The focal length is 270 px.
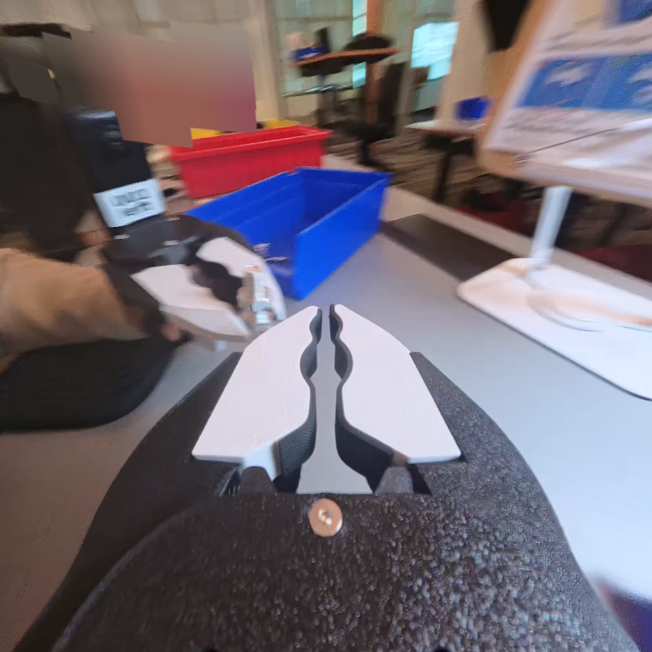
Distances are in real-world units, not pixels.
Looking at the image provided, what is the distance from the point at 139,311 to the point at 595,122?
45.2 centimetres

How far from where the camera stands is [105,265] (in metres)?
0.188

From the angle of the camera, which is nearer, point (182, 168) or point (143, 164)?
point (143, 164)

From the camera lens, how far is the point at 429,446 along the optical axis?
0.216 ft

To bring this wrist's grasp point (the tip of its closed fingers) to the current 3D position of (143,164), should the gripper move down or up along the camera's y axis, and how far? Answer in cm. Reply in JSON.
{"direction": "up", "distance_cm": 10.4}

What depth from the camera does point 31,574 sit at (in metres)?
0.182

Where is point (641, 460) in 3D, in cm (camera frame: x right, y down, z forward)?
(24.2, 10.3, 21.0)

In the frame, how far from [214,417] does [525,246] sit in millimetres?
563

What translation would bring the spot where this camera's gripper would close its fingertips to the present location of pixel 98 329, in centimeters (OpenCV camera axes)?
(-25.9, 1.2, 16.7)

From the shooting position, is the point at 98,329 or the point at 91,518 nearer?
the point at 91,518

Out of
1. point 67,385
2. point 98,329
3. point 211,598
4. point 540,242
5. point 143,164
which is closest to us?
point 211,598

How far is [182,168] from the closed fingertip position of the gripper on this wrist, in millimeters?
729

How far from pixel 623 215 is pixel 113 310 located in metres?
2.117

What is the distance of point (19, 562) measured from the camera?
0.188 meters

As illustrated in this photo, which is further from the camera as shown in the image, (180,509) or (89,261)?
(89,261)

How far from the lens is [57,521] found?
0.205 m

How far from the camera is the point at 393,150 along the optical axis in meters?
4.472

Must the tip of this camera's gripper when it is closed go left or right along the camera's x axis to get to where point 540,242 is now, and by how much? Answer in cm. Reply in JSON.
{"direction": "right", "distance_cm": 27.2}

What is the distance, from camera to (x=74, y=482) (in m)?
0.225

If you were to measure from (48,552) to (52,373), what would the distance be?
7.03 inches

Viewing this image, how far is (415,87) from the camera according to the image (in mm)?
4808

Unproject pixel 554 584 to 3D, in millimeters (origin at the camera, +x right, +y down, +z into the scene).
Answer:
(37, 42, 45)

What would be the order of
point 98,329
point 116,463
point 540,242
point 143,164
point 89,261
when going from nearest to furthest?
point 143,164 < point 116,463 < point 98,329 < point 540,242 < point 89,261

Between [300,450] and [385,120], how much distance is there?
4.001 metres

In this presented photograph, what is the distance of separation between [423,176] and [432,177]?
103 millimetres

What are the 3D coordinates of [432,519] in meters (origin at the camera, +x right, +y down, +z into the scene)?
(0.019, 0.035, 0.049)

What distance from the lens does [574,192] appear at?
150.9 cm
